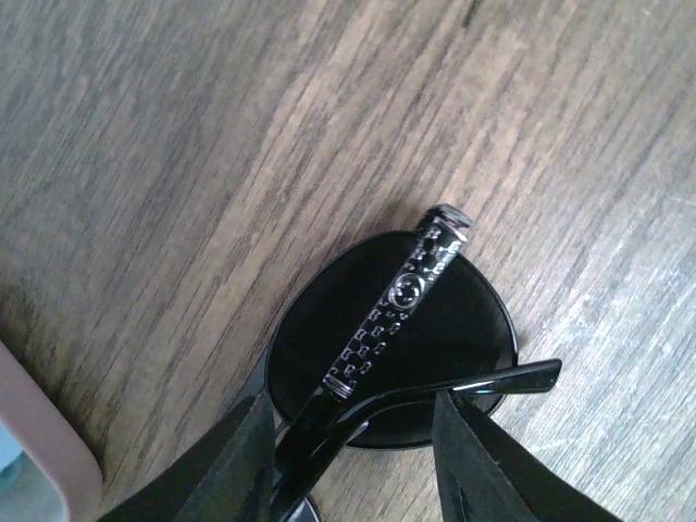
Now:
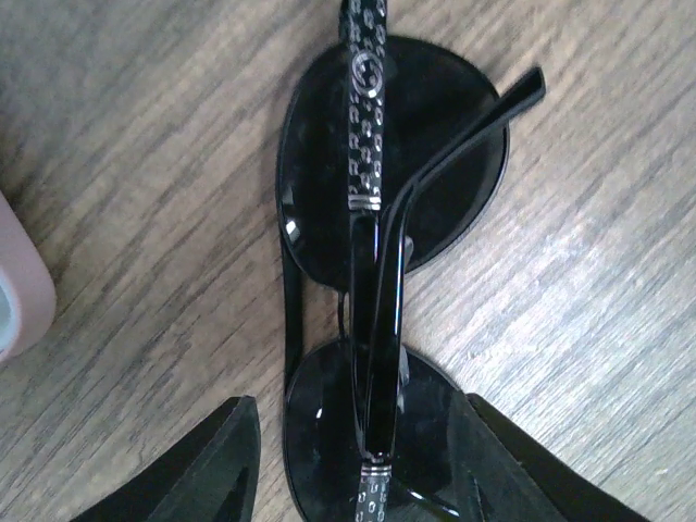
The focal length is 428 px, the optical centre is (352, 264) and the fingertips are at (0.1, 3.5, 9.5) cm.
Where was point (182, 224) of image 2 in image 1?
[190, 387]
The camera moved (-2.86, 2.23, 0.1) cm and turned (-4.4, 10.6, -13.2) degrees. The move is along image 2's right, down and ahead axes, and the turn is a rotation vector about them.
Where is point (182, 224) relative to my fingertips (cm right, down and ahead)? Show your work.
Same point in image 1: (190, 387)
Lens distortion: small
Without the rotation = (190, 387) rotated by (4.4, -10.6, 13.2) degrees = (73, 310)
Disparity in x = 73 - 182 = -109 px
Pixels from centre = 73 - 352 = -279 px
Depth = (focal length · move right - pixels from centre · move ahead) / disparity = (428 · (-2.86) - (-279) · 0.1) / (-109) = (-1224.08 - (-27.9)) / (-109) = -1196.18 / (-109) = 11.0 cm
Right of the camera = (x - centre x) · depth / focal length = (182 - 352) · 11.0 / 428 = -4.4 cm
Down from the camera = (y - centre y) · depth / focal length = (224 - 264) · 11.0 / 428 = -1.0 cm
Offset = (right, down, depth) - fingertips = (-4.4, -1.0, 11.0) - (0.1, 3.5, 9.5) = (-4.5, -4.5, 1.5) cm
Between the fingers? no
